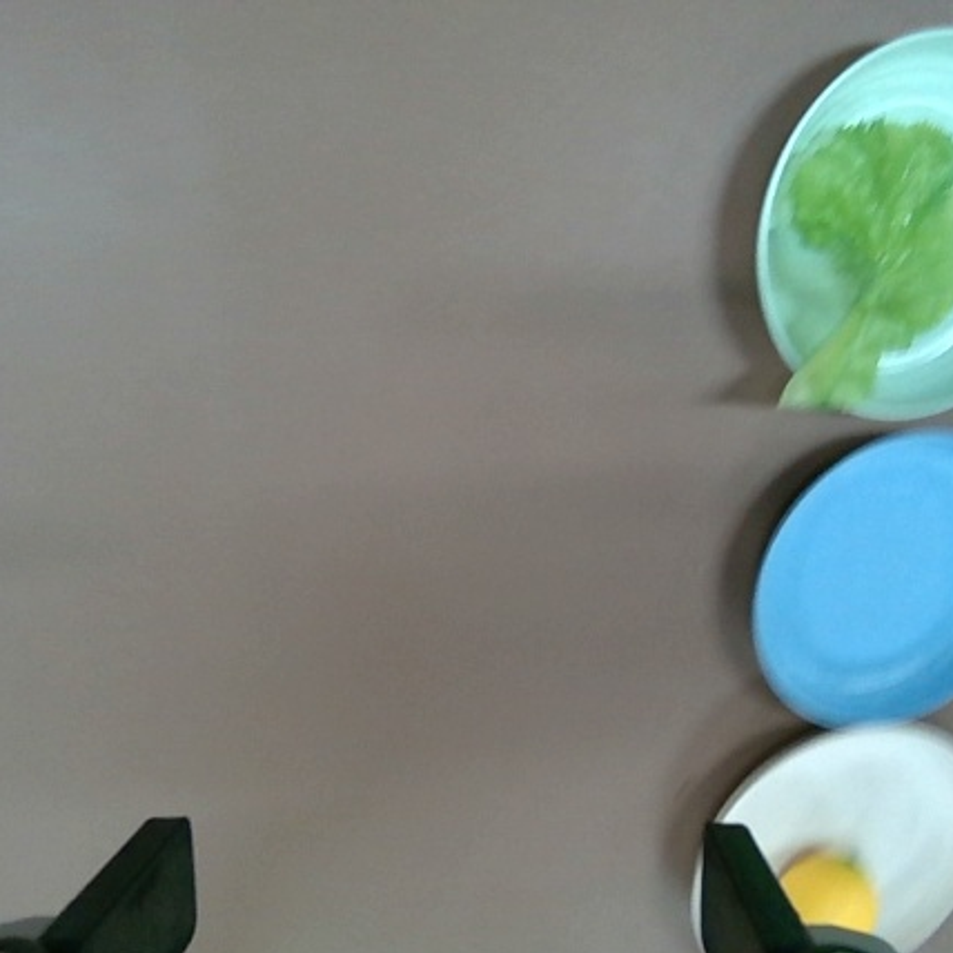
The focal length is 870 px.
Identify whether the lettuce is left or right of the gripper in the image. right
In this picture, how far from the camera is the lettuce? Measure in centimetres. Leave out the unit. 46.0
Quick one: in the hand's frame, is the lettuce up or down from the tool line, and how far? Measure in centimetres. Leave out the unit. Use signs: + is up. +21.9
